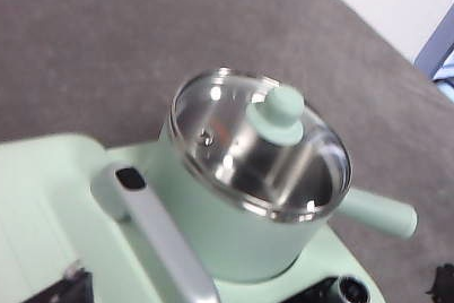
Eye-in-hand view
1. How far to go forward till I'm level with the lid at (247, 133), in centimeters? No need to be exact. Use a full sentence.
In the pointing direction, the distance still to close between the jaws and the lid at (247, 133) is 27 centimeters.
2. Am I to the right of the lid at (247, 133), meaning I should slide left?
yes
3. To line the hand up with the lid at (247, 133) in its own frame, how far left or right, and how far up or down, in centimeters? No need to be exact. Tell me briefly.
Shift 1 centimeter to the left and 5 centimeters down.
